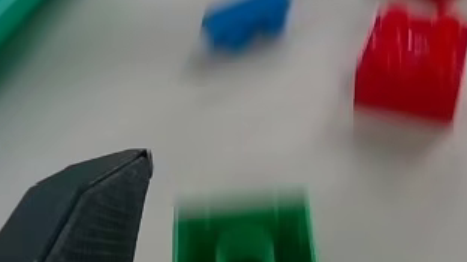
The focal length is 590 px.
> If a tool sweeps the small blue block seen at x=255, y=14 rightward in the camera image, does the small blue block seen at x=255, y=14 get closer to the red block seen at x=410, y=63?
Yes.
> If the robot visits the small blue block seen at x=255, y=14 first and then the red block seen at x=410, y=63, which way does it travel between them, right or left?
Right.
